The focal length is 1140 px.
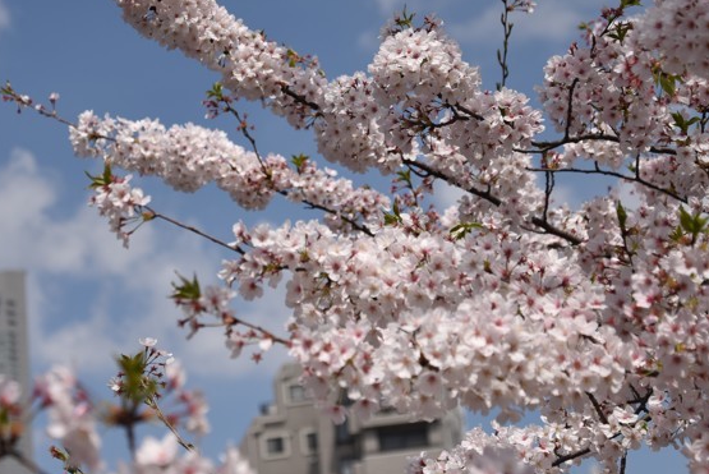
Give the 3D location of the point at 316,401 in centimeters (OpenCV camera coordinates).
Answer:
(-17, 71, 498)

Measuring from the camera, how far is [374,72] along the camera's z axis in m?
7.31

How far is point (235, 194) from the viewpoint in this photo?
8275 millimetres

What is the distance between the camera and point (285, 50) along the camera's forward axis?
8.46 metres

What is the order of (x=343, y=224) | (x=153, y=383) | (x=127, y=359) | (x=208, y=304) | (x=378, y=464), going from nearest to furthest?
(x=127, y=359) < (x=208, y=304) < (x=153, y=383) < (x=343, y=224) < (x=378, y=464)

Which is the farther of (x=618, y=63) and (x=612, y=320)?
(x=618, y=63)

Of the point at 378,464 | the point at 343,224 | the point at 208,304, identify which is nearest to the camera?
the point at 208,304

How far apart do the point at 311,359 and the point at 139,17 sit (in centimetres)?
440

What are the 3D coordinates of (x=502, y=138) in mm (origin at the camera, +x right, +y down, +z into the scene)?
(956, -638, 7405)

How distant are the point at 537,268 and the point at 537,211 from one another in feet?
8.46

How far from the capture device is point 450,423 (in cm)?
5738

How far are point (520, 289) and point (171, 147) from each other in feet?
11.9

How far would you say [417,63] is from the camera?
7.12 metres

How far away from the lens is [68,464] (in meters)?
6.00

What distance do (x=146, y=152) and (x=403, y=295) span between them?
9.95 feet

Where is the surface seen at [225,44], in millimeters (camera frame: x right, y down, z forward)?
(-954, -1426, 8338)

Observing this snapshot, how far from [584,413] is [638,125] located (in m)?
1.75

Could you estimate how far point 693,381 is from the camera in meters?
5.19

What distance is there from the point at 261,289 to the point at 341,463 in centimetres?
5206

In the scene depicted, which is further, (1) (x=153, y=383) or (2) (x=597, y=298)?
(1) (x=153, y=383)

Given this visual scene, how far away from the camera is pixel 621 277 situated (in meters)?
5.16

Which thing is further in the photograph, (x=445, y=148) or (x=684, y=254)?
(x=445, y=148)

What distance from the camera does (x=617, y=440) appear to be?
7.02 m
